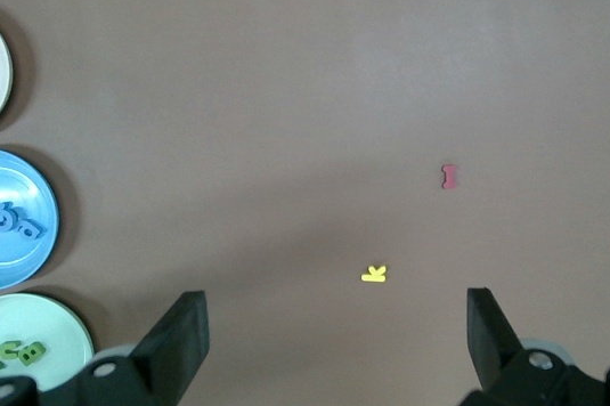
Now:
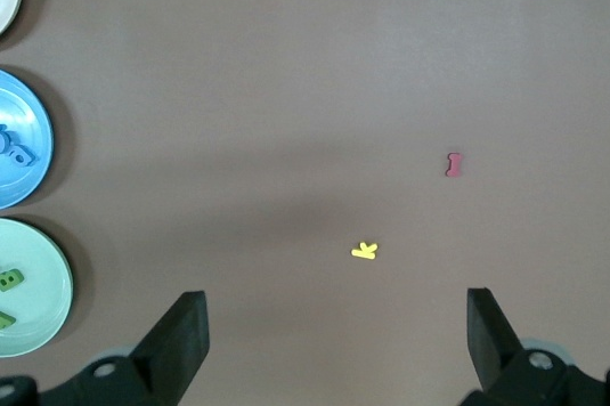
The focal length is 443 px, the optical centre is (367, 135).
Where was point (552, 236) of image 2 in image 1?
[558, 233]
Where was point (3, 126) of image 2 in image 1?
[9, 203]
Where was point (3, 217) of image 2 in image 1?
[20, 292]
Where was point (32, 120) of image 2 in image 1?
[36, 193]
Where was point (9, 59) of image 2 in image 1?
[8, 139]
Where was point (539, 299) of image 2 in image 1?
[557, 298]
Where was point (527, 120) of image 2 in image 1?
[513, 121]
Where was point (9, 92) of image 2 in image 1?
[11, 170]
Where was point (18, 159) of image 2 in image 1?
[27, 233]
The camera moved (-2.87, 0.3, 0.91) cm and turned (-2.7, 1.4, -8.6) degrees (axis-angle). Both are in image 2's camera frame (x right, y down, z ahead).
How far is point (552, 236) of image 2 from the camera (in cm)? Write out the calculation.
Match in image 1: (558, 233)
Lens distortion: small
Without the rotation = (558, 233) rotated by (2.7, -1.4, 8.6) degrees = (529, 237)
Disparity in x = 529 - 552 = -23 px
Pixels from centre = 529 - 367 = 162 px
Depth = (focal length * move right - pixels from centre * move ahead) / disparity = (443 * (-2.87) - 162 * 0.91) / (-23) = (-1271.41 - 147.42) / (-23) = -1418.83 / (-23) = 61.7 cm
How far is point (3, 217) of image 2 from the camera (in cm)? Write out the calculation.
Match in image 1: (20, 292)
Lens distortion: small
Without the rotation = (20, 292) rotated by (2.7, -1.4, 8.6) degrees = (-12, 217)
Disparity in x = -12 - 3 = -15 px
Pixels from centre = -12 - 367 = -379 px
Depth = (focal length * move right - pixels from centre * move ahead) / disparity = (443 * (-2.87) - (-379) * 0.91) / (-15) = (-1271.41 - (-344.89)) / (-15) = -926.52 / (-15) = 61.8 cm
